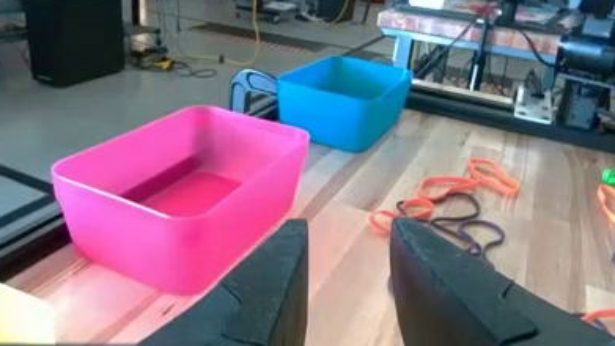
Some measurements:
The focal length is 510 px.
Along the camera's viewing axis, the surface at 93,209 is 33.2 centimetres out.
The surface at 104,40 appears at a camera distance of 345.0 centimetres.
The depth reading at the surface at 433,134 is 67.0 centimetres.
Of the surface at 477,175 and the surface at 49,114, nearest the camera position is the surface at 477,175.
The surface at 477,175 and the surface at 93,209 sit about 40.0 centimetres from each other.
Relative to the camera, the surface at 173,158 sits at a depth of 47.5 centimetres.
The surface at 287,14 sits 526.4 centimetres from the camera.
